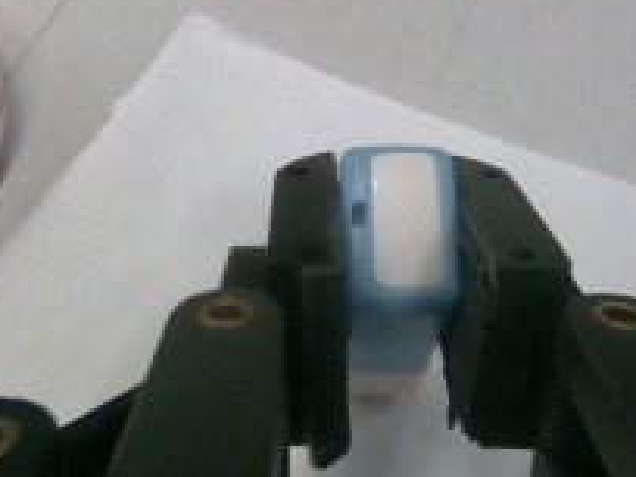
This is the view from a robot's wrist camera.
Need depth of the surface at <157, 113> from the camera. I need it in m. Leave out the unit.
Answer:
0.150
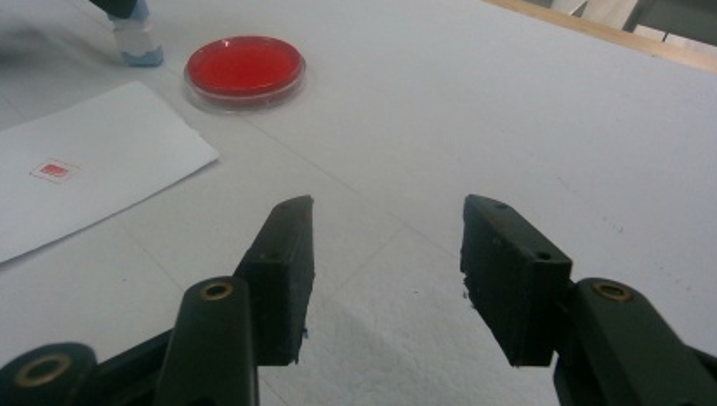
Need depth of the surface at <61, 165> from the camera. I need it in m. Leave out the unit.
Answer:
0.197
